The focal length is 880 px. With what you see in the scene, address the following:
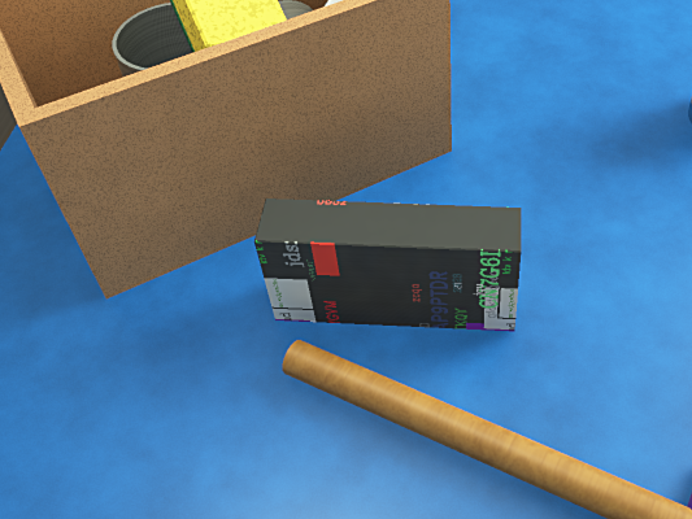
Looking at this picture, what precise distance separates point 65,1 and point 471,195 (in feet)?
1.154

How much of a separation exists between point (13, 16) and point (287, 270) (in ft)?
0.998

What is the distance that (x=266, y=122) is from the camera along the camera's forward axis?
24.63 inches

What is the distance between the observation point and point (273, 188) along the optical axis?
673 mm

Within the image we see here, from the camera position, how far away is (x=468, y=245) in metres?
0.554

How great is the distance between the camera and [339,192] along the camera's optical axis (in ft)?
2.327

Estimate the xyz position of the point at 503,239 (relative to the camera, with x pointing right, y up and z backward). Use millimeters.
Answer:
(100, 13, -555)

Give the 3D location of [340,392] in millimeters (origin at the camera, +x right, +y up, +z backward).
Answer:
(-3, -87, -578)

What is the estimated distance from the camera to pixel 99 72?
0.757m

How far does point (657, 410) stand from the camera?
22.18 inches

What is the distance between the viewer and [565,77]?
787 mm

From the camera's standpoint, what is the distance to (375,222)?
575 millimetres

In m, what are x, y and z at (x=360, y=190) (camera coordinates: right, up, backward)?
(0.012, 0.057, -0.719)

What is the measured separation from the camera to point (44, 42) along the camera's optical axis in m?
0.718
